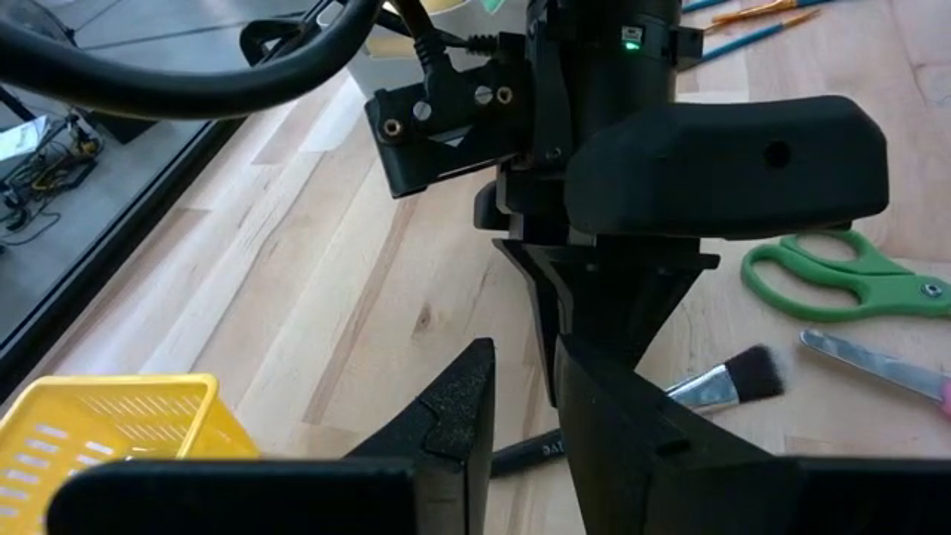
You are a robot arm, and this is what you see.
Q1. Say the scissors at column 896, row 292 is blown leftward. Does it drift toward the edge or the middle of the image?
A1. the middle

Q2. Would a rightward sideways sweep of the gripper, in the camera's view, be the direction that could clip the scissors?
A2. yes

